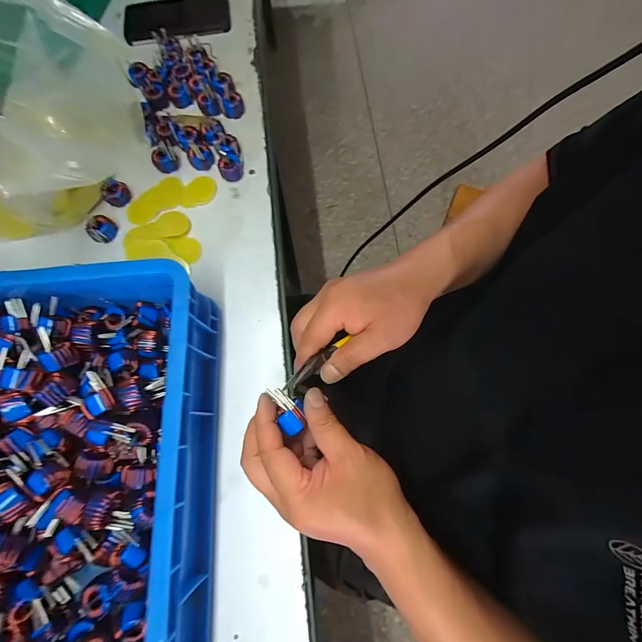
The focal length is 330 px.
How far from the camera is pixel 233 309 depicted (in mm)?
396

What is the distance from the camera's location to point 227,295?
15.86 inches

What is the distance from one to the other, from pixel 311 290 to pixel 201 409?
92.6cm

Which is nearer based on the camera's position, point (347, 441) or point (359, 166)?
point (347, 441)

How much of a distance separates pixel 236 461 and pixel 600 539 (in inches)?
11.50

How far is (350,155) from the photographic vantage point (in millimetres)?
1421

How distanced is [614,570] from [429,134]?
166.6 cm

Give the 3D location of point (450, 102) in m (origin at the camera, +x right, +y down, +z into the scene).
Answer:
(0.582, -0.977, 1.530)

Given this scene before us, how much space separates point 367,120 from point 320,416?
1673 mm

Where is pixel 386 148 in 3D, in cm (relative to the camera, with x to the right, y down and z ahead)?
(27.8, -72.7, 143.4)

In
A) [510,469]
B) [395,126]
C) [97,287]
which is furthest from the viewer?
[395,126]

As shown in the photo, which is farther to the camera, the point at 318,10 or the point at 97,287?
the point at 318,10

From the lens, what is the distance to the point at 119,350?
1.120ft

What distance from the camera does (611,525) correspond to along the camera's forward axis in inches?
6.18

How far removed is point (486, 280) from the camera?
1.024 ft

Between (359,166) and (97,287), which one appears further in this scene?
(359,166)

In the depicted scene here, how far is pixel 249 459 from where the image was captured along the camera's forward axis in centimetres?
25.1

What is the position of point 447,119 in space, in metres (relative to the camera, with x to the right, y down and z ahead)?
(0.561, -0.893, 1.517)

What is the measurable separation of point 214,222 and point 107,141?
18.7cm

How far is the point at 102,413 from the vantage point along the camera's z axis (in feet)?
0.978

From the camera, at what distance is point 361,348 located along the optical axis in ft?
0.898

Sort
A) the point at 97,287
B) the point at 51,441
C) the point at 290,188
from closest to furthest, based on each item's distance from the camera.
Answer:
the point at 51,441 < the point at 97,287 < the point at 290,188

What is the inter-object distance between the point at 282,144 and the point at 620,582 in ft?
4.954
